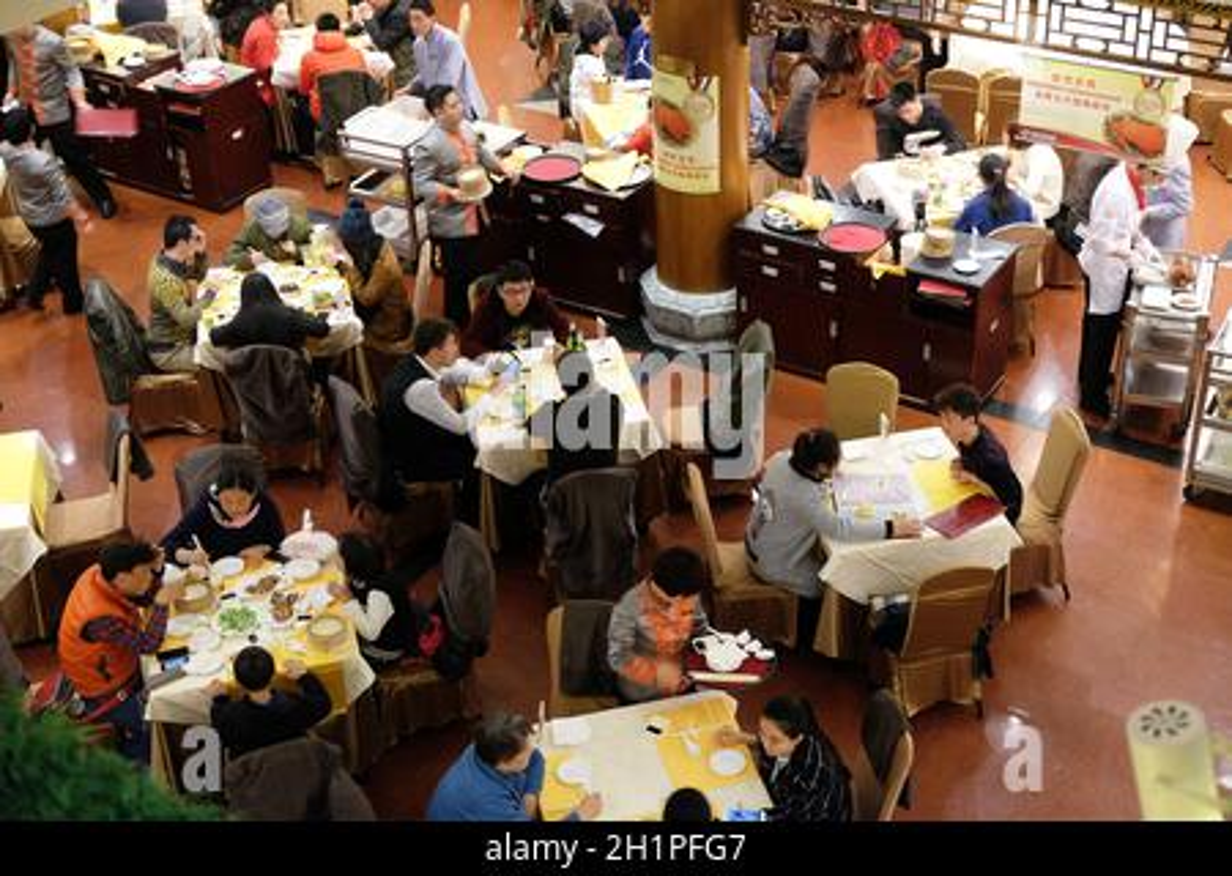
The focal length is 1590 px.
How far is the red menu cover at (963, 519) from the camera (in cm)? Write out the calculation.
Opposite edges: (935, 532), (997, 499)
Real span ≈ 31.9 cm
Span in pixels = √((997 − 935)² + (532 − 499)²) = 70 px
Distance = focal length × real span / span in pixels = 1590 × 31.9 / 70 = 724.6 cm
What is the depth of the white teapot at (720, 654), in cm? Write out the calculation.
Opposite edges: (694, 652), (746, 652)
Real span ≈ 21.1 cm
Span in pixels = 746 − 694 = 52 px
Distance = focal length × real span / span in pixels = 1590 × 21.1 / 52 = 645.2 cm
